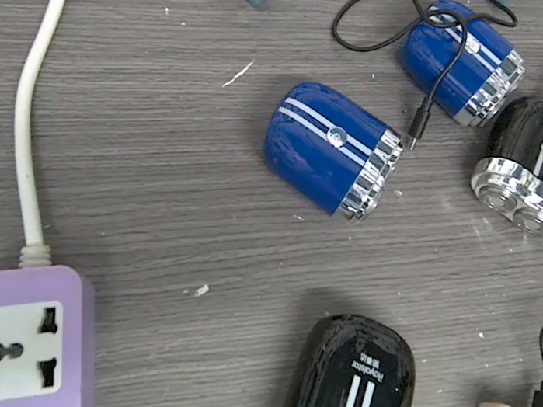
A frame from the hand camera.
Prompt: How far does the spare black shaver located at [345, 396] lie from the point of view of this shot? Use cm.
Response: 23.2

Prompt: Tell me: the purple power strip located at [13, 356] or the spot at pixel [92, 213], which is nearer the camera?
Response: purple power strip located at [13, 356]

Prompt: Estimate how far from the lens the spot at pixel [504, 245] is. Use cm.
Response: 30.3

